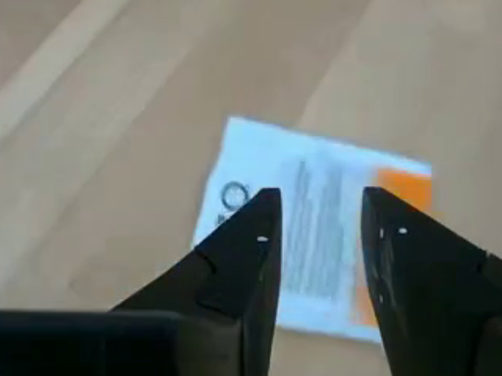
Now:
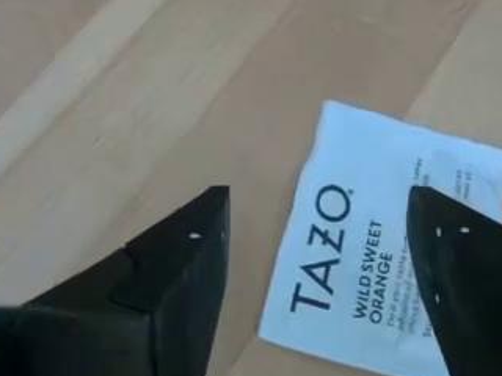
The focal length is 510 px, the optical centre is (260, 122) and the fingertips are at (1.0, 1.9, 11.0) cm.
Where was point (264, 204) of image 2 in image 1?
[178, 201]
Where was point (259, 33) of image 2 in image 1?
[172, 64]
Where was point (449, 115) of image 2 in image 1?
[325, 123]
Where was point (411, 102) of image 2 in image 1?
[299, 115]
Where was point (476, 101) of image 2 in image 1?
[346, 112]
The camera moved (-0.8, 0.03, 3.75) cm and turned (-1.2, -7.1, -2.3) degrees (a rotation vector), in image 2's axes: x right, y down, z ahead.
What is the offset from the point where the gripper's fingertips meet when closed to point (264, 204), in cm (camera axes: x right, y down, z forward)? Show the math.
Match in image 1: (178, 201)
Lens distortion: small
Corrected for the turn = (178, 201) rotated by (1.2, 7.1, 2.3) degrees = (239, 187)
Parallax in x = 239 - 264 = -25 px
Pixels from centre = 239 - 260 = -21 px
Depth = (focal length × move right - pixels from centre × move ahead) / parallax = (510 × (-0.8) - (-21) × 3.75) / (-25) = (-408 - (-78.75)) / (-25) = -329.25 / (-25) = 13.2 cm
Right of the camera = (x - centre x) × depth / focal length = (264 - 260) × 13.2 / 510 = 0.1 cm
Down from the camera = (y - centre y) × depth / focal length = (204 - 122) × 13.2 / 510 = 2.1 cm
Offset = (right, down, depth) - fingertips = (0.1, 2.1, 13.2) - (1.0, 1.9, 11.0) = (-0.9, 0.2, 2.2) cm
If I closed now, would that point be between the fingertips? no
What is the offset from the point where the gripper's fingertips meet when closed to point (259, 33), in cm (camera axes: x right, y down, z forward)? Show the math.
Match in image 1: (172, 64)
Lens distortion: small
Corrected for the turn = (172, 64) rotated by (1.2, 7.1, 2.3) degrees = (238, 52)
Parallax in x = 238 - 259 = -21 px
Pixels from centre = 238 - 260 = -22 px
Depth = (focal length × move right - pixels from centre × move ahead) / parallax = (510 × (-0.8) - (-22) × 3.75) / (-21) = (-408 - (-82.5)) / (-21) = -325.5 / (-21) = 15.5 cm
Right of the camera = (x - centre x) × depth / focal length = (259 - 260) × 15.5 / 510 = 0.0 cm
Down from the camera = (y - centre y) × depth / focal length = (33 - 122) × 15.5 / 510 = -2.7 cm
Offset = (right, down, depth) - fingertips = (0.0, -2.7, 15.5) - (1.0, 1.9, 11.0) = (-1.0, -4.6, 4.5) cm
If I closed now, would that point be between the fingertips? no
